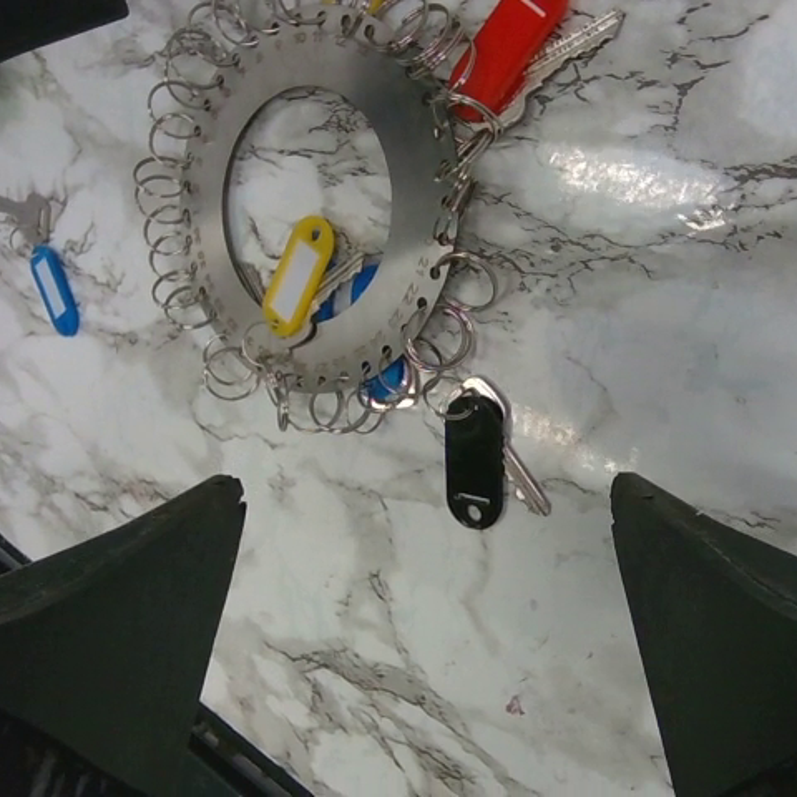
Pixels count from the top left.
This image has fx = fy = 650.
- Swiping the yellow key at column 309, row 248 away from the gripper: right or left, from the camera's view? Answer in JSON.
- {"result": "left"}
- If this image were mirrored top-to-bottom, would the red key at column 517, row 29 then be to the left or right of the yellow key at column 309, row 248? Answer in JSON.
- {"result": "right"}
